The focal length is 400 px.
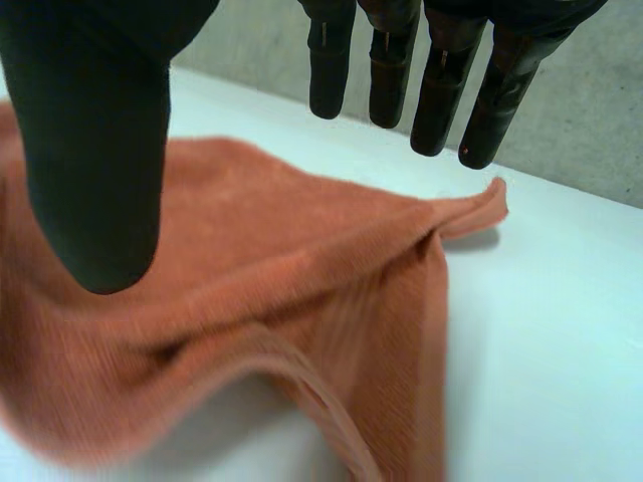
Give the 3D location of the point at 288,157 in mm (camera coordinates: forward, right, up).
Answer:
(479, -35, 97)

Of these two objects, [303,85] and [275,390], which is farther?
[303,85]

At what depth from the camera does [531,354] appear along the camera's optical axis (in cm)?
24.2

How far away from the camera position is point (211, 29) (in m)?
0.79

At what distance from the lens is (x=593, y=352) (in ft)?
0.83

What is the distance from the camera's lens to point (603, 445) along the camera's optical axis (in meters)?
0.20

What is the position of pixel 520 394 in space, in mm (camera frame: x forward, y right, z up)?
(216, 112, -86)

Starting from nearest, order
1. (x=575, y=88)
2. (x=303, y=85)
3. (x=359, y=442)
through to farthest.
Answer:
(x=359, y=442), (x=575, y=88), (x=303, y=85)

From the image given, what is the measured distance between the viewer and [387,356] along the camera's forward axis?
217 millimetres

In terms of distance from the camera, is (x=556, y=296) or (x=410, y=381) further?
(x=556, y=296)

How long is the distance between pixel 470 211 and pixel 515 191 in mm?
193

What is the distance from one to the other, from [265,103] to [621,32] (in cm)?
51.7

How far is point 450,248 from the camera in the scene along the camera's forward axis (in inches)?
13.38

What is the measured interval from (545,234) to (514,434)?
0.858 feet

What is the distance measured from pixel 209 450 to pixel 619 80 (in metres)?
0.62

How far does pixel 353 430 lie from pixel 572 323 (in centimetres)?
19.4

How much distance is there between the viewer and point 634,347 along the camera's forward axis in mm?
262

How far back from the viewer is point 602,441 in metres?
0.20

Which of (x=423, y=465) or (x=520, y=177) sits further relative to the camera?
(x=520, y=177)

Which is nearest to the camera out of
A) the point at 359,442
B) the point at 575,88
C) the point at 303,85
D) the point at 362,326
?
the point at 359,442

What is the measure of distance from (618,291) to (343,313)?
0.807ft

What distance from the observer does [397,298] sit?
0.831ft

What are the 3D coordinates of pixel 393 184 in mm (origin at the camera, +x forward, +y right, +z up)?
(459, 87, 62)
